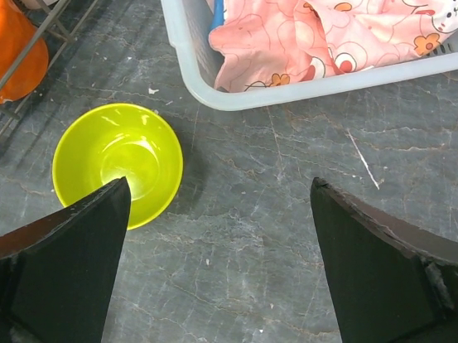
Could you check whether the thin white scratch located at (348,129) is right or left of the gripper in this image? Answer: right
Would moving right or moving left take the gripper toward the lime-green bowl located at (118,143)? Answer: left
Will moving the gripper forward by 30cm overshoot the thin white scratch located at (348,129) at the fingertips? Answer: yes
